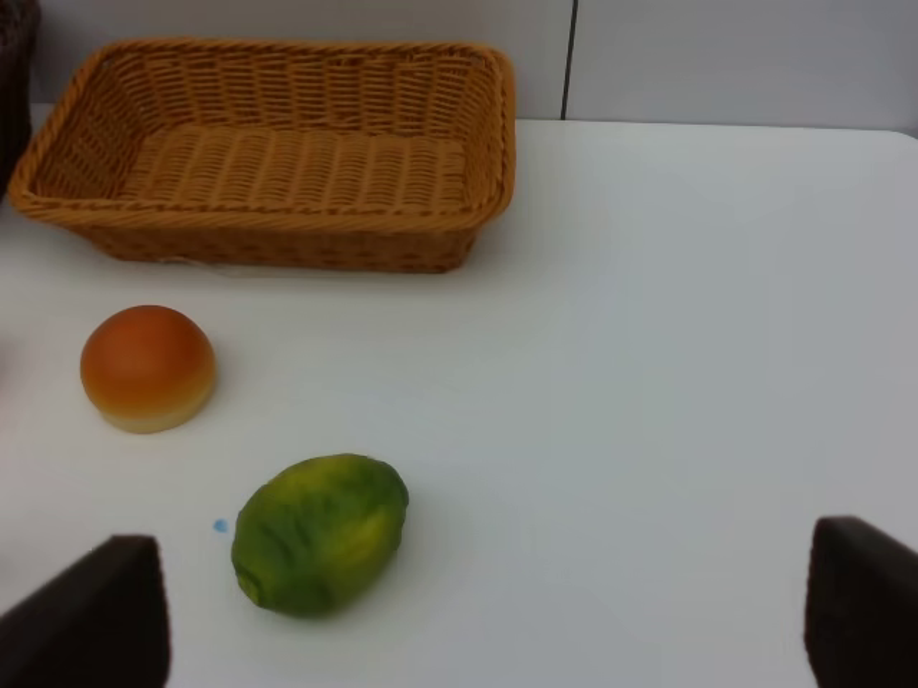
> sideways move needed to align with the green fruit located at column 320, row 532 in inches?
2.4 in left.
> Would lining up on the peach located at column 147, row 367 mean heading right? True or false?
False.
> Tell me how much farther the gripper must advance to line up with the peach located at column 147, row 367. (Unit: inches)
12.3 in.
